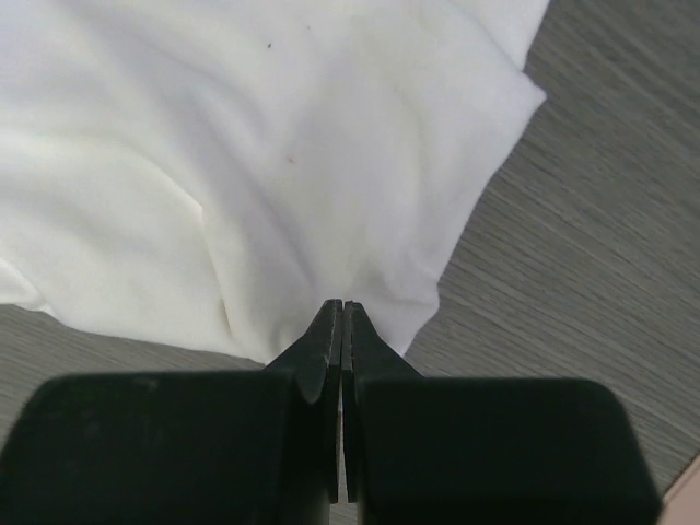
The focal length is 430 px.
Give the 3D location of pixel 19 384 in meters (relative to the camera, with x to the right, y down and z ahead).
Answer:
(-0.134, 0.049, 0.171)

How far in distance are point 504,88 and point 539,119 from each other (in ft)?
0.115

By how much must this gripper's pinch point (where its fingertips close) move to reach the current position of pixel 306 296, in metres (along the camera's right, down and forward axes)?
(-0.014, -0.005, 0.010)

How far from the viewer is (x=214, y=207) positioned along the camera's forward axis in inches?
5.66

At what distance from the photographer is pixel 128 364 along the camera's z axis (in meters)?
0.175

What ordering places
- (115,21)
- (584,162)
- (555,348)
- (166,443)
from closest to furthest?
1. (166,443)
2. (115,21)
3. (584,162)
4. (555,348)

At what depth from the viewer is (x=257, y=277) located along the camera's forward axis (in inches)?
5.97

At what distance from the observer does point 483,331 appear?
192 mm

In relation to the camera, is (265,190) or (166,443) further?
(265,190)

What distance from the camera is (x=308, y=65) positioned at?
0.137 m

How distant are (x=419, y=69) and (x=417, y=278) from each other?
2.83 inches

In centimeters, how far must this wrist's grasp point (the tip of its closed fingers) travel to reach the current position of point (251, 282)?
3.5

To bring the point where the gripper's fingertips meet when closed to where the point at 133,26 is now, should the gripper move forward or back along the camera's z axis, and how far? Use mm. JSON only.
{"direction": "back", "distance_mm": 21}

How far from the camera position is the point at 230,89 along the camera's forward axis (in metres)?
0.137

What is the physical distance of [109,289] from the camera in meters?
0.148

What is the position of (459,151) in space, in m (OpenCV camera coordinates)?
(0.037, -0.038, 0.148)

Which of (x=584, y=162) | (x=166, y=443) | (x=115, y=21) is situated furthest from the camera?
(x=584, y=162)

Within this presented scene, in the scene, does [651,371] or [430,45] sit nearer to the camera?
[430,45]

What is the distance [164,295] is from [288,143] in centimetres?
6.9

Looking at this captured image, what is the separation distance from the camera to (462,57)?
138mm

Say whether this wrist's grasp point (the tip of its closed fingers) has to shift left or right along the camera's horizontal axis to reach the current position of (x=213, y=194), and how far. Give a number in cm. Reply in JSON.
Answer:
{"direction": "left", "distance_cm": 4.3}

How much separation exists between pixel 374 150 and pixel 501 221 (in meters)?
0.066

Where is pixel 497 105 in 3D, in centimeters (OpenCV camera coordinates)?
(4.9, -5.3, 14.4)

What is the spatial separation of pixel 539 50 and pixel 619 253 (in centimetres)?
9.5

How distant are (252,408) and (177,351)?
158 millimetres

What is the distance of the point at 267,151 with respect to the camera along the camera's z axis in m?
0.144
